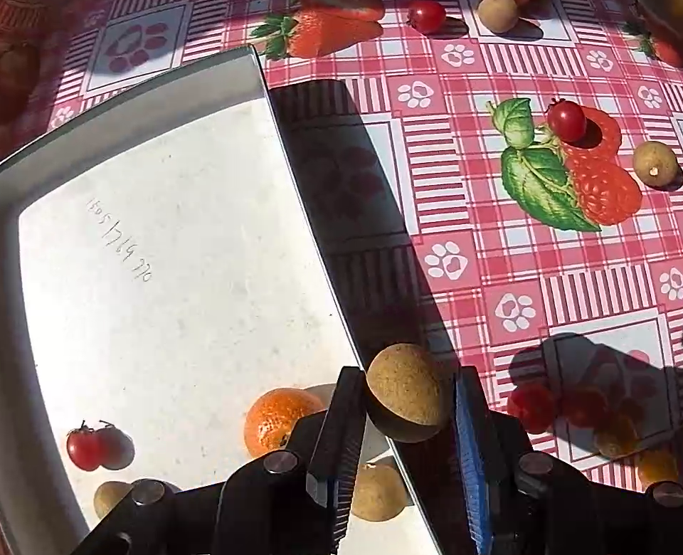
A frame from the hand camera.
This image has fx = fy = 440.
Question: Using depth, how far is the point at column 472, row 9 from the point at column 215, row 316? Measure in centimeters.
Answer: 23cm

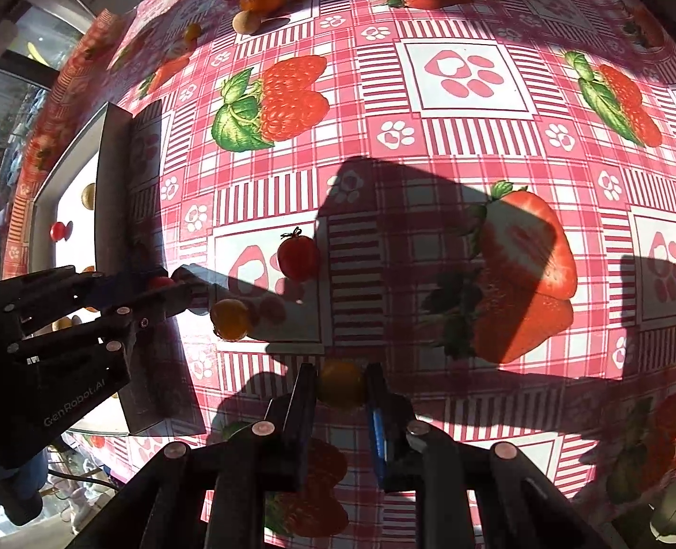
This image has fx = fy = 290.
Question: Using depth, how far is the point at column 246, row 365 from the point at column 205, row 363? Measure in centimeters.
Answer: 3cm

